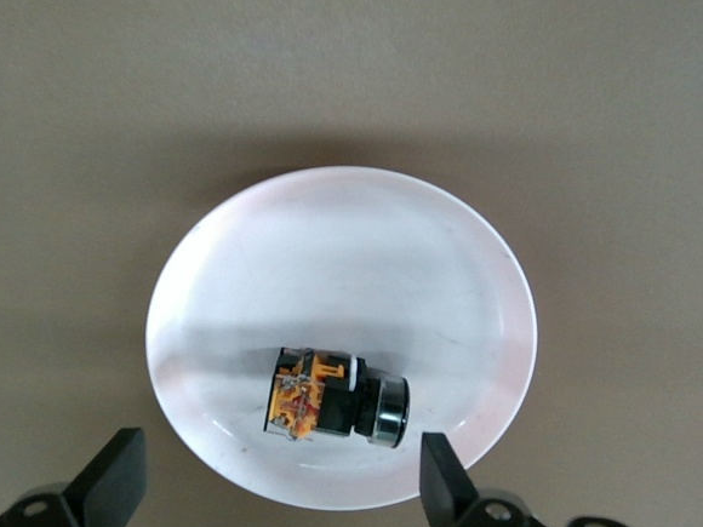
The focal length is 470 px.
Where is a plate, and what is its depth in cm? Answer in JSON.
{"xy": [365, 263], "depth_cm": 22.8}
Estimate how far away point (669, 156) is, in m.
0.210
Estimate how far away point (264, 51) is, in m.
0.197
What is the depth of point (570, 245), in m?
0.225
